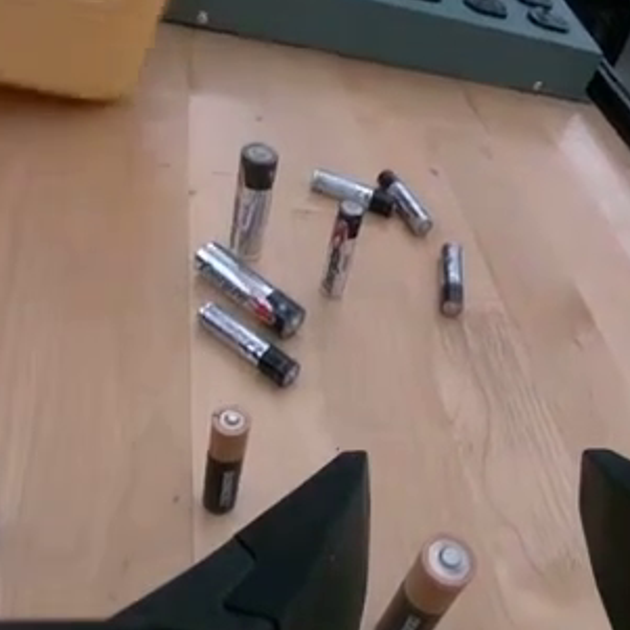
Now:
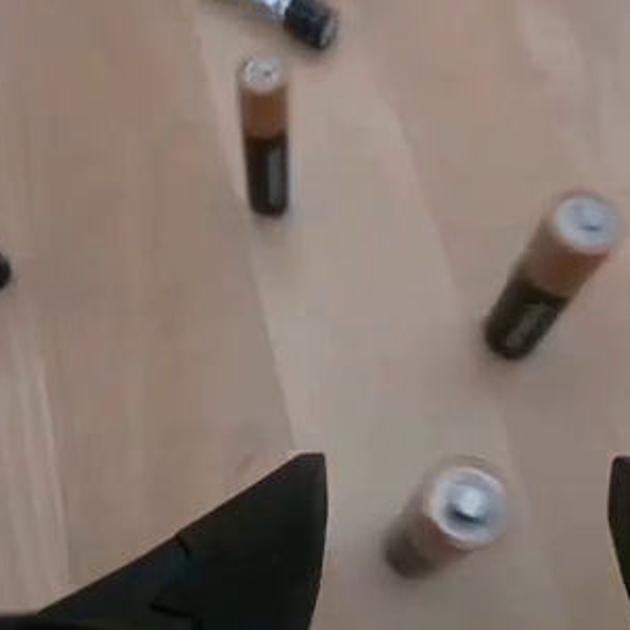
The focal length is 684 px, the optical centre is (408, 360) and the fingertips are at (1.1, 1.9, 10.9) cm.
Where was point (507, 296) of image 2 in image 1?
[392, 609]
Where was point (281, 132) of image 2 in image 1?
[238, 460]
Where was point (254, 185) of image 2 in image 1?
[209, 491]
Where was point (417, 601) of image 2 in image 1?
out of view
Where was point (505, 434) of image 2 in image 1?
out of view
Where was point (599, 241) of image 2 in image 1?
[458, 576]
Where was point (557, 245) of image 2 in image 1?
[427, 576]
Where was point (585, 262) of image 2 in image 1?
[447, 591]
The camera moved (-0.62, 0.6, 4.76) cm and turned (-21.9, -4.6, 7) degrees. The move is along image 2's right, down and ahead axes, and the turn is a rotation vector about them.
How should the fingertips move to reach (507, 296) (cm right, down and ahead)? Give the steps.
Same point in image 1: (392, 609)
Lens distortion: small
With the camera's turn undone = (392, 609) rotated by (21.9, 4.6, -7) degrees = (460, 335)
Parallax in x = 460 - 507 = -47 px
Pixels from centre = 460 - 408 = 52 px
Depth = (focal length * move right - pixels from centre * move ahead) / parallax = (684 * (-0.62) - 52 * 4.76) / (-47) = (-424.08 - 247.52) / (-47) = -671.6 / (-47) = 14.3 cm
Right of the camera = (x - centre x) * depth / focal length = (507 - 408) * 14.3 / 684 = 2.1 cm
Down from the camera = (y - centre y) * depth / focal length = (296 - 360) * 14.3 / 684 = -1.3 cm
From the fingertips = (right, down, depth) - fingertips = (2.1, -1.3, 14.3) - (1.1, 1.9, 10.9) = (1.0, -3.2, 3.4) cm
Between the fingers? no
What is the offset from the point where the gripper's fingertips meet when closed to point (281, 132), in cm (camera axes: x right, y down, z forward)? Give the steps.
Same point in image 1: (238, 460)
Lens distortion: small
With the camera's turn undone = (238, 460) rotated by (21.9, 4.6, -7) degrees = (291, 213)
Parallax in y = 213 - 132 = 81 px
Pixels from centre = 213 - 360 = -147 px
Depth = (focal length * move down - pixels from centre * move ahead) / parallax = (684 * 0.6 - (-147) * 4.76) / 81 = (410.4 - (-699.72)) / 81 = 1110.12 / 81 = 13.7 cm
Right of the camera = (x - centre x) * depth / focal length = (281 - 408) * 13.7 / 684 = -2.5 cm
Down from the camera = (y - centre y) * depth / focal length = (132 - 360) * 13.7 / 684 = -4.6 cm
From the fingertips = (right, down, depth) - fingertips = (-2.5, -4.6, 13.7) - (1.1, 1.9, 10.9) = (-3.6, -6.5, 2.8) cm
Between the fingers? no
